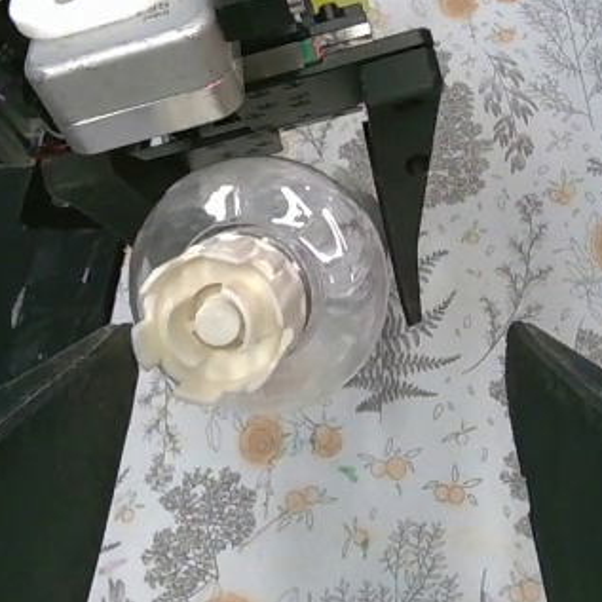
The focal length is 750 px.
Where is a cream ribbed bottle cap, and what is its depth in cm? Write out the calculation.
Pixel: (217, 321)
Edge pixels: (171, 378), (270, 243)
Apparent size = √((270 − 171)² + (378 − 243)²) = 167 px
Physical size ≈ 3.5 cm
Distance from the camera = focal length × physical size / apparent size = 750 × 3.5 / 167 = 15.7 cm
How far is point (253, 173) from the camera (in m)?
0.204
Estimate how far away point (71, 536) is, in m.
0.111
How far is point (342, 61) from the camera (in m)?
0.211
